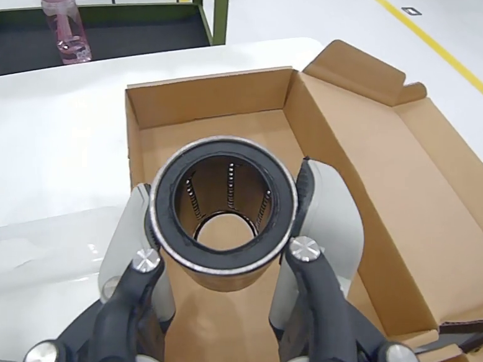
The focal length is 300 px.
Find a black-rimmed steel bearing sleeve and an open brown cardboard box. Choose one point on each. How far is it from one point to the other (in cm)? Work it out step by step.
Black-rimmed steel bearing sleeve: pixel (224, 261), depth ≈ 9.7 cm
Open brown cardboard box: pixel (212, 105), depth ≈ 39.3 cm
Gap in the image plane ≈ 13.3 cm
Depth gap = 39.3 - 9.7 = 29.6 cm
Total distance = sqrt(gap in the image plane^2 + depth gap^2) = sqrt(13.3^2 + 29.6^2) = 32.5 cm
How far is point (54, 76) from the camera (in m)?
0.451
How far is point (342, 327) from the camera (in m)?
0.069
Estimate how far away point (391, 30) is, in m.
1.824
